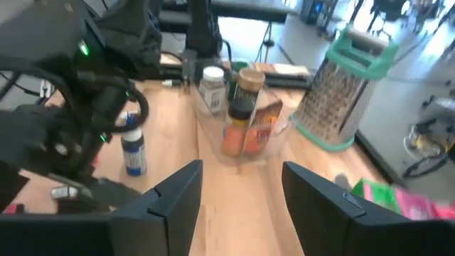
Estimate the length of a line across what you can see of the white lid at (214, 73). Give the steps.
Actual size ≈ 4.4 cm
Edges: (203, 73), (223, 73)
Apparent size = 223 - 203 = 20 px
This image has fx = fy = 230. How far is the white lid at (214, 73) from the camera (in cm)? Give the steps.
Depth = focal length * actual size / apparent size = 230 * 4.4 / 20 = 50.6 cm
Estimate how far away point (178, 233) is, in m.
0.069
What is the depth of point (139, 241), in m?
0.044
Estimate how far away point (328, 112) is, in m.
0.504
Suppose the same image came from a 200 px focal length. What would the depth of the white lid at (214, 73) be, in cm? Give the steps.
Depth = focal length * actual size / apparent size = 200 * 4.4 / 20 = 44.0 cm
